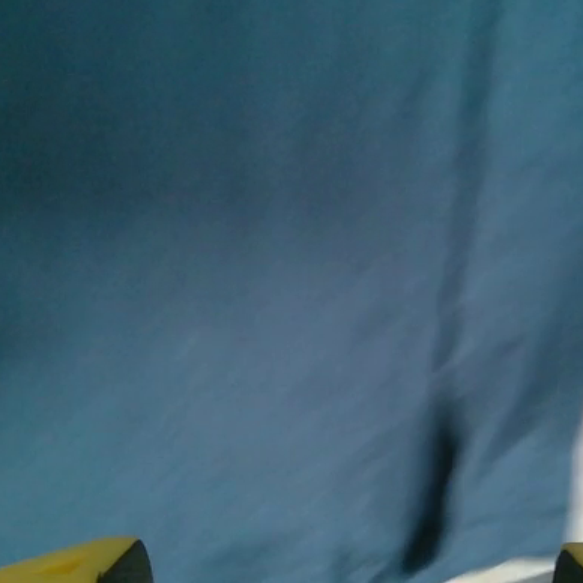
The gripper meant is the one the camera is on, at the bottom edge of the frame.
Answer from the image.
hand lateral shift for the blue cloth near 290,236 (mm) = left 17
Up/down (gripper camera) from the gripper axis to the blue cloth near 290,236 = up
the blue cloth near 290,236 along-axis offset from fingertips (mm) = 98
